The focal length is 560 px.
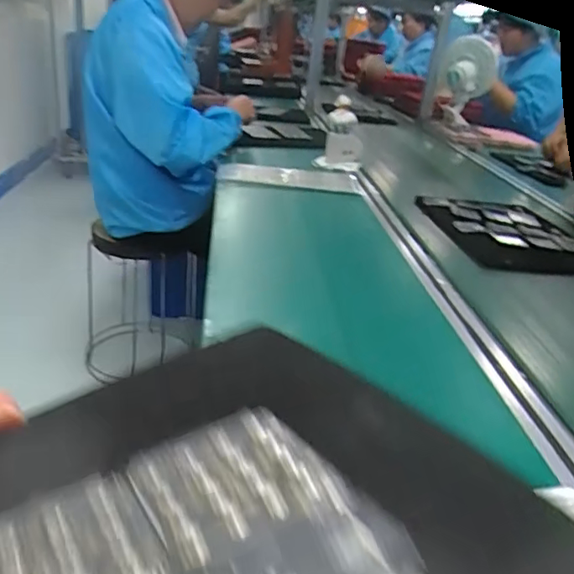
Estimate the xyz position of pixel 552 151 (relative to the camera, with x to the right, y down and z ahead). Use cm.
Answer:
(57.9, -29.5, 122.0)

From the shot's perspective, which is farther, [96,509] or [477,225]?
[477,225]

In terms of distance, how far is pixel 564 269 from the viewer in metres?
0.843

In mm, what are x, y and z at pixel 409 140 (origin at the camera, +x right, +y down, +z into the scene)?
(355, -426, 1629)

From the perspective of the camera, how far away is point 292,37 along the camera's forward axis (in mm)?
1882

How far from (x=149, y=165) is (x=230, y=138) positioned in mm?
249

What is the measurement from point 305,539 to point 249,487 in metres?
0.028

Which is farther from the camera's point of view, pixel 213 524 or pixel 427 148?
pixel 427 148

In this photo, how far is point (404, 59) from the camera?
200.7cm

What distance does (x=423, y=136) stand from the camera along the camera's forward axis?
1629 mm

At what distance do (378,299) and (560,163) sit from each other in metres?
0.579

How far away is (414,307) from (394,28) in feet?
3.831

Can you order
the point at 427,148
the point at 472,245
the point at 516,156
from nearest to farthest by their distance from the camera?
the point at 472,245 → the point at 516,156 → the point at 427,148

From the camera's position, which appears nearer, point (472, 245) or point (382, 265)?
point (472, 245)

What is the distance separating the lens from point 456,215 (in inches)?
37.31

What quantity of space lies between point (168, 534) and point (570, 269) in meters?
0.828

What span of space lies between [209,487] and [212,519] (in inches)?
0.55

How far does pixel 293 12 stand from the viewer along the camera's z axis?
1782 mm

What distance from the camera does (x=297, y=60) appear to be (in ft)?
7.102

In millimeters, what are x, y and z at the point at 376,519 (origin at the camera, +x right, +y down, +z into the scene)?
(25, 64, 154)

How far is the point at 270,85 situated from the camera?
1.801 metres

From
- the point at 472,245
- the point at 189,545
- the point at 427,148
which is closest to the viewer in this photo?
the point at 189,545

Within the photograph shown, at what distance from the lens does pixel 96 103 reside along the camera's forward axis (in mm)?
1217
